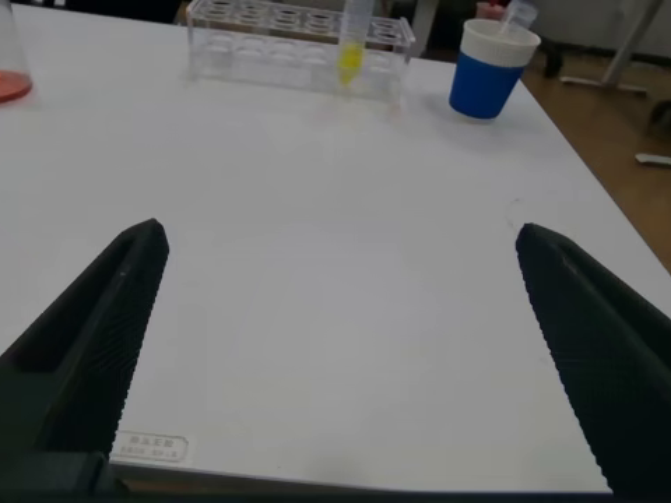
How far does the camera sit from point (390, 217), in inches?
Around 14.7 inches
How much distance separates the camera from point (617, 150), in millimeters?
Around 2239 millimeters
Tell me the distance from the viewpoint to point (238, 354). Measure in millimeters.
Around 257 millimeters
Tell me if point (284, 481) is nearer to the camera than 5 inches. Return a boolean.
False
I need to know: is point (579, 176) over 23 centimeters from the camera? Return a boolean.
True
